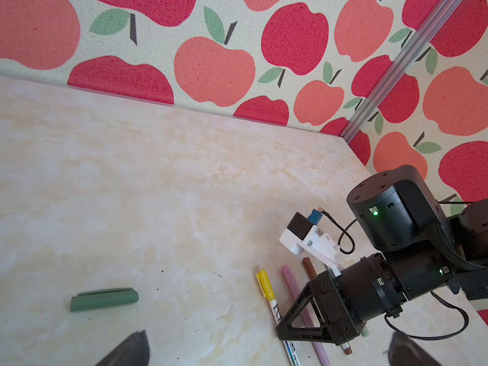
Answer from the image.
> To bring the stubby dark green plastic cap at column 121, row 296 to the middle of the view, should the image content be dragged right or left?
Right
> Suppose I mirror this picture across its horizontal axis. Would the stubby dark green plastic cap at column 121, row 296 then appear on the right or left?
Left
